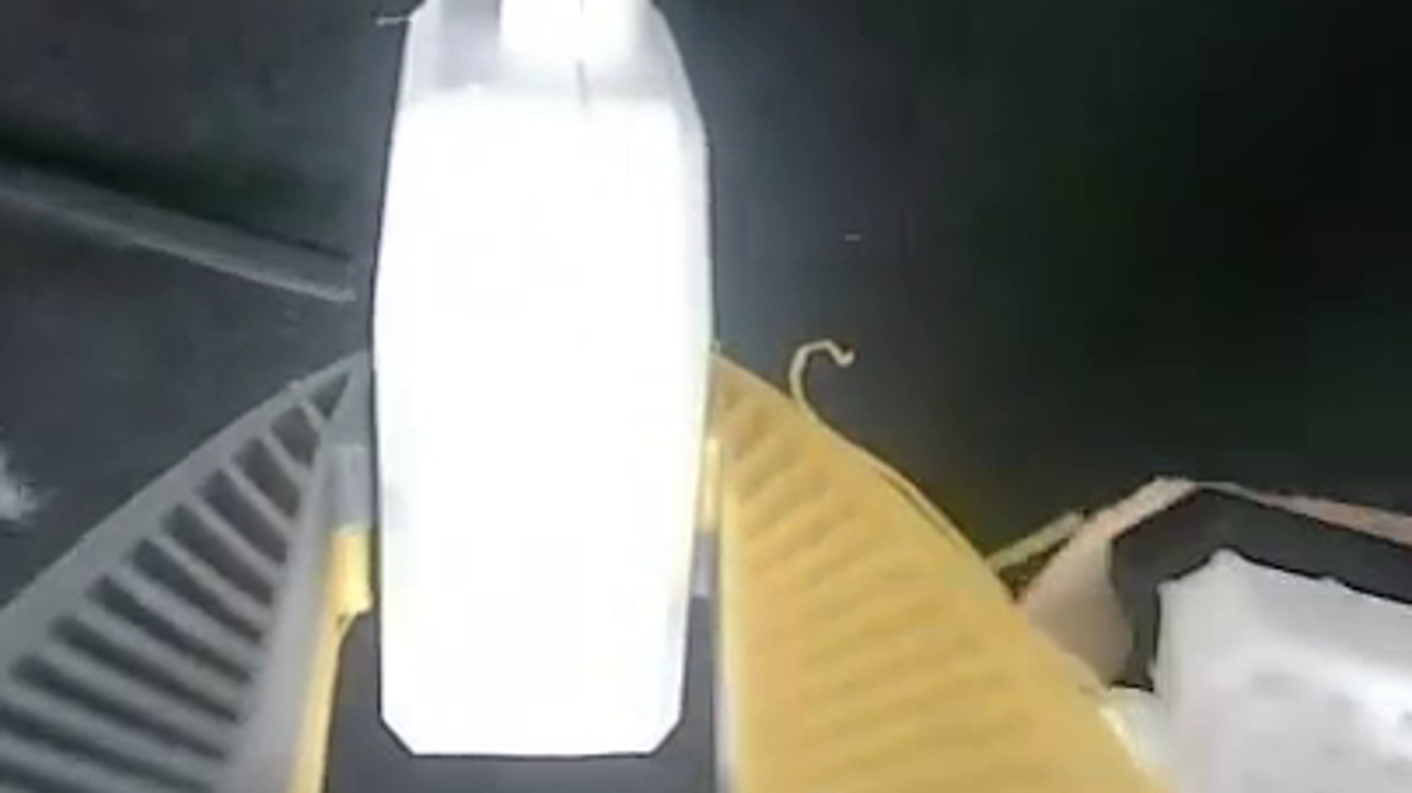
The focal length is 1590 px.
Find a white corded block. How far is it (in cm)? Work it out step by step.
Location: (546, 256)
Opposite edges: (375, 331), (711, 331)
Apparent size = 711 - 375 = 336 px
Real size ≈ 2.4 cm
Depth = focal length × real size / apparent size = 1590 × 2.4 / 336 = 11.4 cm
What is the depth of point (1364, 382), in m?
0.186
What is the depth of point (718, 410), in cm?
12.8
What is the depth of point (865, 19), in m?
0.162
